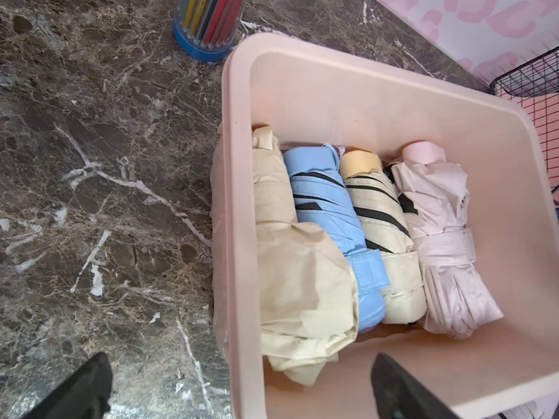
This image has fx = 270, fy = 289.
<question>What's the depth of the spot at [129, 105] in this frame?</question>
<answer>0.250 meters</answer>
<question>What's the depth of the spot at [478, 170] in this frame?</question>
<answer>0.297 meters</answer>
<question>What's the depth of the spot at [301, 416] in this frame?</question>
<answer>0.146 meters</answer>
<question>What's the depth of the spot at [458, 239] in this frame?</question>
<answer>0.278 meters</answer>
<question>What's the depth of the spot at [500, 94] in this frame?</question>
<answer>0.549 meters</answer>
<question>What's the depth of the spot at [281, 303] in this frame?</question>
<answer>0.165 meters</answer>
